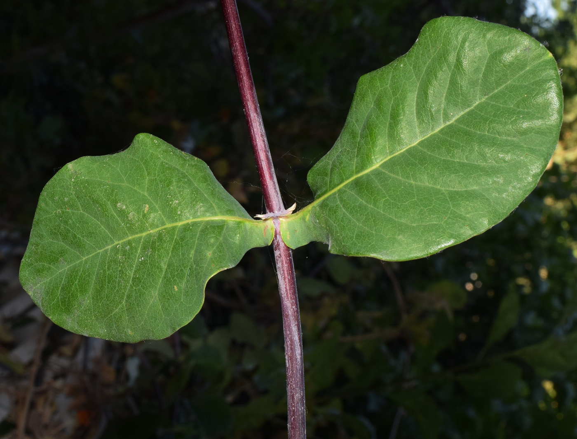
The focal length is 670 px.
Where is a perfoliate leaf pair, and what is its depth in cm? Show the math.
Location: (363, 187)
Edges: (24, 283), (561, 94)
Span in pixels = √((561 − 24)² + (283 − 94)²) = 569 px
Real span ≈ 9.1 cm
Distance from the camera = focal length × real span / span in pixels = 670 × 9.1 / 569 = 10.7 cm
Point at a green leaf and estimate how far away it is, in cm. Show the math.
Location: (435, 143)
Edges: (292, 247), (544, 49)
Span in pixels = √((544 − 292)² + (247 − 49)²) = 320 px
Real span ≈ 4.8 cm
Distance from the camera = focal length × real span / span in pixels = 670 × 4.8 / 320 = 10.1 cm
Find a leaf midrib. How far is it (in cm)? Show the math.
Location: (405, 147)
Edges: (291, 218), (535, 62)
Span in pixels = √((535 − 291)² + (218 − 62)²) = 290 px
Real span ≈ 4.8 cm
Distance from the camera = focal length × real span / span in pixels = 670 × 4.8 / 290 = 11.1 cm
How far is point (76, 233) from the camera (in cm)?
10.9
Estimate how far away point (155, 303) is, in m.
0.107
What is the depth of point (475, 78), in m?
0.098
